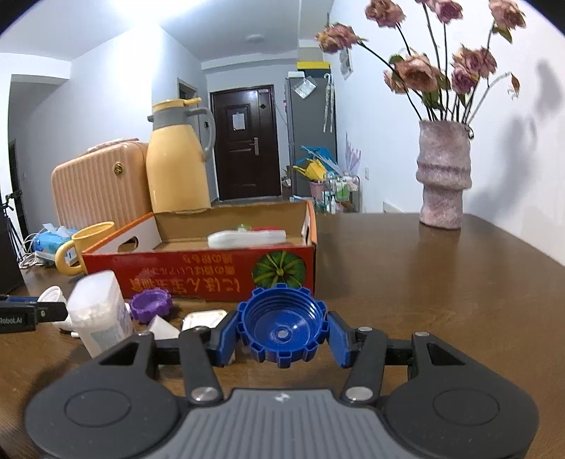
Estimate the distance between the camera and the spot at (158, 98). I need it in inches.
Around 91.6 in.

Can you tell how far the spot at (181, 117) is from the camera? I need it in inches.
Around 18.9 in.

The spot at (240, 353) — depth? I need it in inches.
Around 8.8 in.

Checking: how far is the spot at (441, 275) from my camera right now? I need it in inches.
Around 12.7 in.

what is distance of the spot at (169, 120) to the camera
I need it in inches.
Around 18.5 in.

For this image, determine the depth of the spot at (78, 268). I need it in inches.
Around 15.2 in.

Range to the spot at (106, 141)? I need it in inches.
Around 90.7 in.

